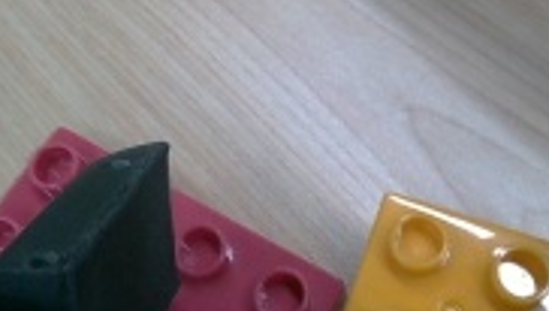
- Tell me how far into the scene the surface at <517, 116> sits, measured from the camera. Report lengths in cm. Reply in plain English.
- From the lens, the surface at <517, 116> is about 12.9 centimetres away.
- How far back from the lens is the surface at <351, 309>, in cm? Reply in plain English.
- The surface at <351, 309> appears at a camera distance of 10.1 centimetres.
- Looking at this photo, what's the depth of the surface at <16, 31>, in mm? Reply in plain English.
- The depth of the surface at <16, 31> is 153 millimetres.
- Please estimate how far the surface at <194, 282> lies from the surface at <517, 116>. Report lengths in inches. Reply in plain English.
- distance from the surface at <194, 282> to the surface at <517, 116> is roughly 2.8 inches
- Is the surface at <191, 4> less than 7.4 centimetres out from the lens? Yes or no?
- no
